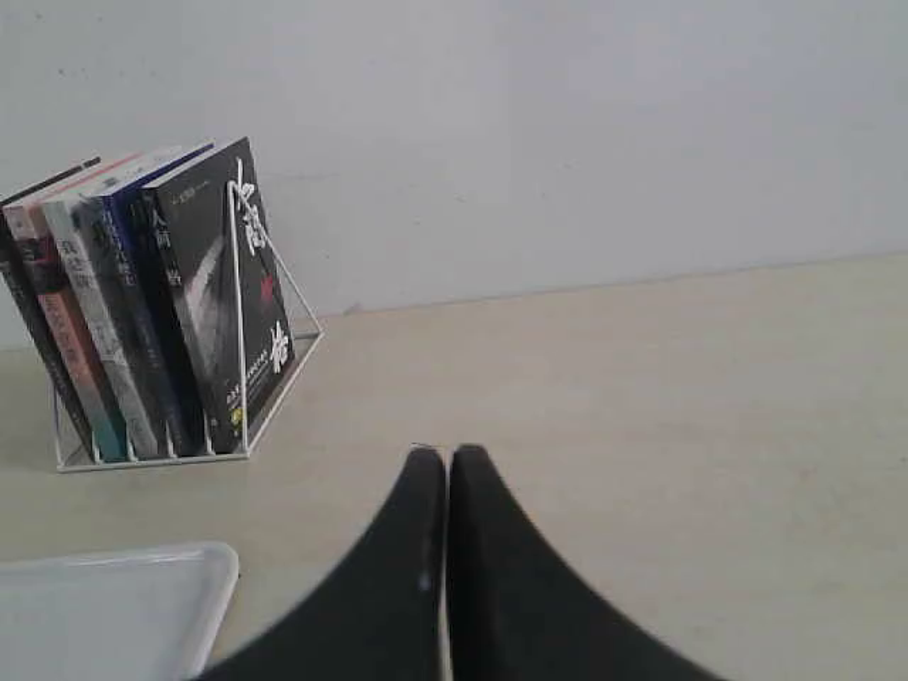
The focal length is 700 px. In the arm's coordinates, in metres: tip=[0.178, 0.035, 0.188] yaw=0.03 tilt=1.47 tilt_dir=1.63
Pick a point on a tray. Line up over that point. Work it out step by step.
Tray: at (100, 612)
Spot straight below the gripper: below the image
Offset right in the image ≈ -0.242 m
Offset up in the image ≈ 0.190 m
Image right, in the arm's axes = (cos(yaw), sin(yaw)) = (cos(0.03), sin(0.03)) = (1.000, 0.030)
Image up, in the arm's axes = (-sin(yaw), cos(yaw)) = (-0.030, 1.000)
Move = offset right × image right + offset up × image up = -0.242 × (1.000, 0.030) + 0.190 × (-0.030, 1.000) = (-0.248, 0.183) m
Target = tip + move = (0.178, 0.035) + (-0.248, 0.183) = (-0.070, 0.218) m
Distance to move = √((-0.248)² + 0.183²) = 0.308 m
Lined up before moving (within 0.02 m)? 0.308 ≥ 0.02, so no
